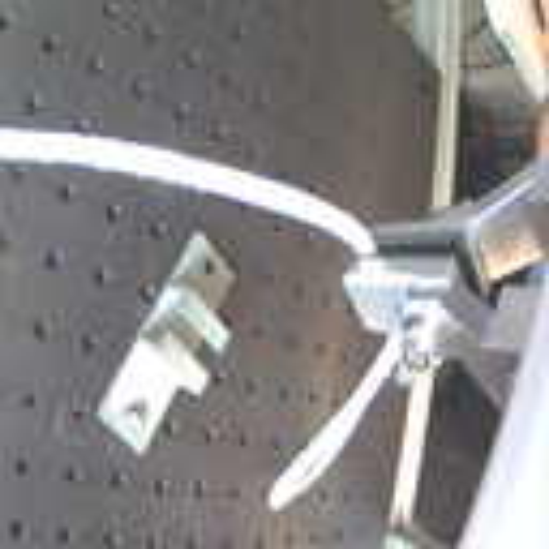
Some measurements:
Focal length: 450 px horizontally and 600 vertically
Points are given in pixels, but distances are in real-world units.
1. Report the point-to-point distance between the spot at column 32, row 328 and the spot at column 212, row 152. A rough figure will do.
5 inches
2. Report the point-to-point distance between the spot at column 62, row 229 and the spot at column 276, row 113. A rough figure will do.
6 inches
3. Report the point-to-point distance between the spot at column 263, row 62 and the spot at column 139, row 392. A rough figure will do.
6 inches
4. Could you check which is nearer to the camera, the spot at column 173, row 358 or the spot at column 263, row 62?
The spot at column 173, row 358
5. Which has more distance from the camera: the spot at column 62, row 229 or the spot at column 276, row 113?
The spot at column 276, row 113
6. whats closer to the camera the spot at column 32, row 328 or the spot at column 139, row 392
The spot at column 32, row 328
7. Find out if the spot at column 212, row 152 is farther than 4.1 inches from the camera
Yes
